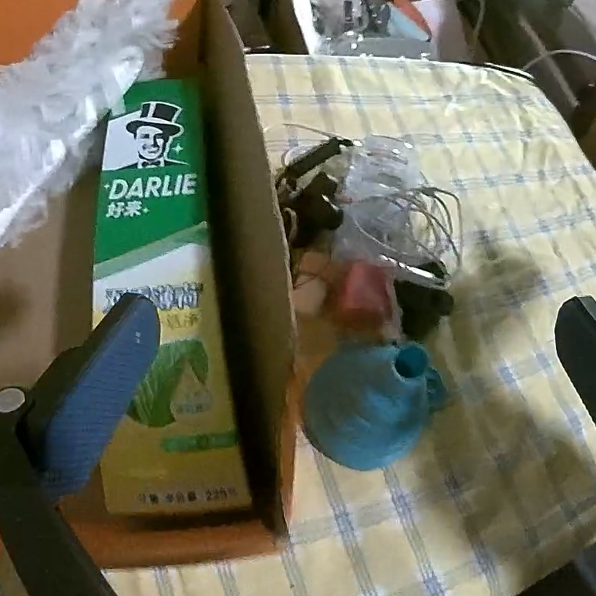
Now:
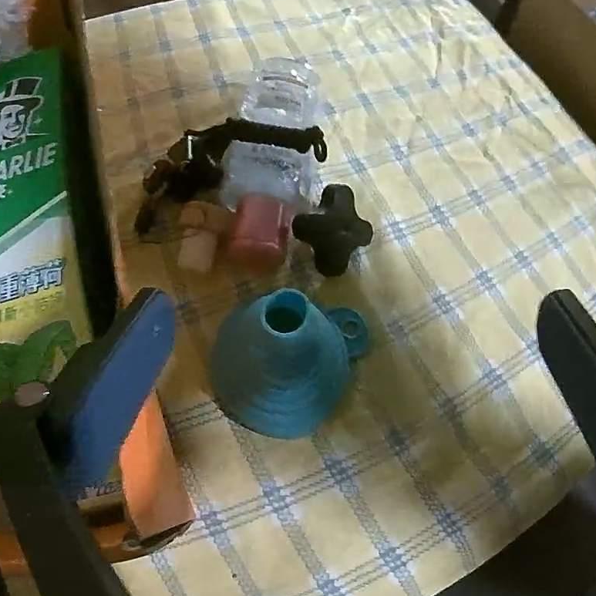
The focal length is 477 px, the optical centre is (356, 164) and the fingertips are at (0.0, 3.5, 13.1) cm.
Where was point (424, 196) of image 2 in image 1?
[501, 280]
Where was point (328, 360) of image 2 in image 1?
[408, 408]
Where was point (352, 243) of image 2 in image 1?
[438, 312]
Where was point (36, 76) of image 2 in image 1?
[175, 104]
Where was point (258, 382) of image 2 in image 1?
[345, 418]
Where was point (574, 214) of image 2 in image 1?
out of view
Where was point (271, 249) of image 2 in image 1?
[376, 308]
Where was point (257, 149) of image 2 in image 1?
[364, 219]
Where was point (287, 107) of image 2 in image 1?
[389, 182]
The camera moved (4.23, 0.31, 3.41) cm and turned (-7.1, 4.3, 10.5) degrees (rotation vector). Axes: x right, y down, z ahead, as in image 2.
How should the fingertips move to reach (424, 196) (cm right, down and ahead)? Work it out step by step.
Match in image 1: (501, 280)
Lens distortion: too large to triangulate
Depth by eye ~ 27.5 cm
Right of the camera = (x - centre x) * depth / focal length = (424 - 356) * 27.5 / 477 = 3.9 cm
Down from the camera = (y - centre y) * depth / focal length = (196 - 164) * 27.5 / 477 = 1.8 cm
Offset = (right, down, depth) - fingertips = (3.9, 1.8, 27.5) - (0.0, 3.5, 13.1) = (3.9, -1.7, 14.4) cm
Between the fingers? no
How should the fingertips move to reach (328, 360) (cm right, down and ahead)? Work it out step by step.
Match in image 1: (408, 408)
Lens distortion: too large to triangulate
Depth by eye ~ 17.2 cm
Right of the camera ~ -1.0 cm
Down from the camera ~ 7.5 cm
Offset = (right, down, depth) - fingertips = (-1.0, 7.5, 17.2) - (0.0, 3.5, 13.1) = (-1.0, 4.0, 4.1) cm
Between the fingers? no
